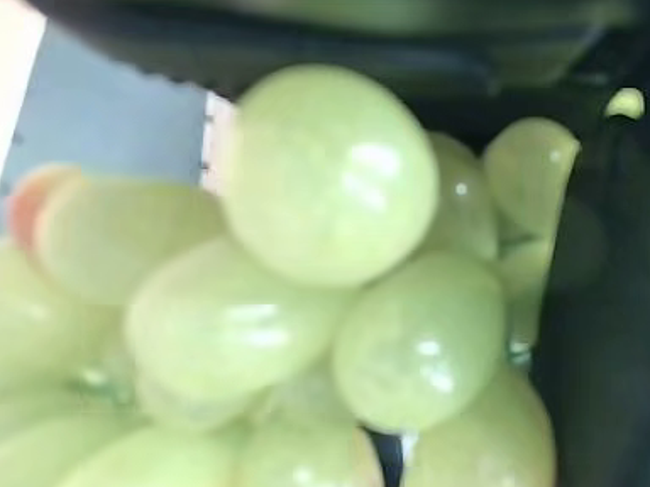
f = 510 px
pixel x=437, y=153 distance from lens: 3 inches.
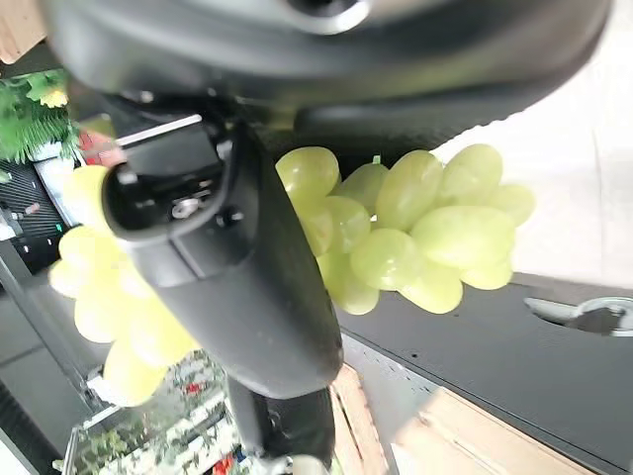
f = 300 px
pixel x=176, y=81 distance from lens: 2 inches.
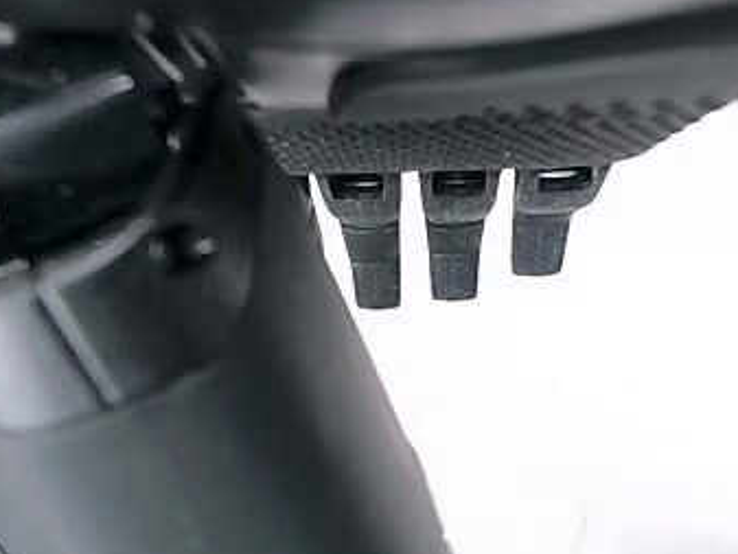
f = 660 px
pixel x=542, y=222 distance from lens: 5 inches.
